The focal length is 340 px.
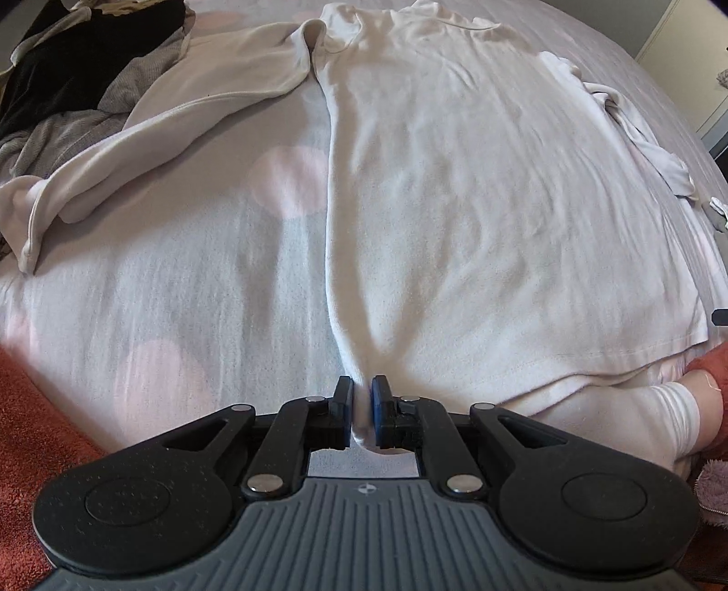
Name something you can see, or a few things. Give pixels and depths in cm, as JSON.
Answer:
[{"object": "bed", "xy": [181, 295], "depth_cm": 18.9}]

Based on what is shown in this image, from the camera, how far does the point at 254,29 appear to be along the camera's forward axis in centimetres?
28.6

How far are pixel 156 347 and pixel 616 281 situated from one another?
0.358 m

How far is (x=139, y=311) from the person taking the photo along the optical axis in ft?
0.592

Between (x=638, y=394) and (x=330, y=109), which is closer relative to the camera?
(x=638, y=394)

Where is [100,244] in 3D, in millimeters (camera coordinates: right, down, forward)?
(-194, -43, 191)

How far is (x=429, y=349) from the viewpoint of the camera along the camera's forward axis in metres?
0.196

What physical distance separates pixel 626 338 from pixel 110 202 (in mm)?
432

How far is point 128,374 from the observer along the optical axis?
6.51 inches

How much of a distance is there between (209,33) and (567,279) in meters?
0.507

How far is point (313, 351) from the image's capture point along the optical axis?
7.47 inches

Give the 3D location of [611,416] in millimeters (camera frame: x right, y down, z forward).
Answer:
(180, 83, 194)

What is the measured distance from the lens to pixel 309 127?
25.5 cm

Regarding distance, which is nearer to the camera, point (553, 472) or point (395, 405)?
point (553, 472)

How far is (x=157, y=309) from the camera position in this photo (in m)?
0.183

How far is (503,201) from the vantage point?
0.251 meters

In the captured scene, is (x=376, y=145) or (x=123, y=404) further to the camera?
(x=376, y=145)

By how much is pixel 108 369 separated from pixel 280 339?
0.115 meters
